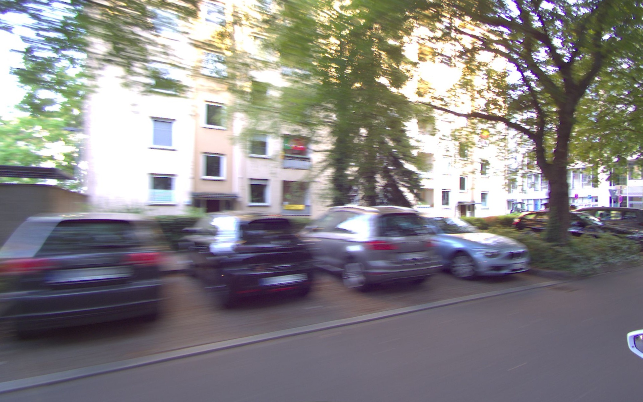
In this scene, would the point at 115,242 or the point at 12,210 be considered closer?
the point at 115,242

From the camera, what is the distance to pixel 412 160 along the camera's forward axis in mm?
18291

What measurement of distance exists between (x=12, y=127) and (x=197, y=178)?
17.7 metres

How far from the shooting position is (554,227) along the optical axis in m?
9.15

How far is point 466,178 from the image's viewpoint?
29.7 meters

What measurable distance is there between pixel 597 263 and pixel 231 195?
1645 cm

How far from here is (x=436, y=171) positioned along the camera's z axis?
27.2 metres

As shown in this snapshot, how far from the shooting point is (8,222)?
7.85 metres

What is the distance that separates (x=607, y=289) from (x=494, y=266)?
6.58 feet

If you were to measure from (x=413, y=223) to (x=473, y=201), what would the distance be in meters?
26.2

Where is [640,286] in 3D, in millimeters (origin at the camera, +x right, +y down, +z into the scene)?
(6353, 1602, 6611)

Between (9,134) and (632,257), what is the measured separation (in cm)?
3801

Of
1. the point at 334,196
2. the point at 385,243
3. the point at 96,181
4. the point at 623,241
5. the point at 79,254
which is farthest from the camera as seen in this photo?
the point at 96,181

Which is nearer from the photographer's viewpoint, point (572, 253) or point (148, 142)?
point (572, 253)

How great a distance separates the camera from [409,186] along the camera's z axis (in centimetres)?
1678

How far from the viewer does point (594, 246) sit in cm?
1044

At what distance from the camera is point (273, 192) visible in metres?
20.0

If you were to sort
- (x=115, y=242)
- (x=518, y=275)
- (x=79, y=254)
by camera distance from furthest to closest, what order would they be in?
(x=518, y=275) > (x=115, y=242) > (x=79, y=254)

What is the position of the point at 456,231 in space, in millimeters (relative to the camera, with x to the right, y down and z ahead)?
(3206, 646, 7961)

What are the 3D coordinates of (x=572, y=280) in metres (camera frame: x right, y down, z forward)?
(5.44, 1.63, 7.22)

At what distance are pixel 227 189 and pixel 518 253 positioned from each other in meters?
15.4

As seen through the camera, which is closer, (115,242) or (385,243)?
(115,242)

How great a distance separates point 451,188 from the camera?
28184mm
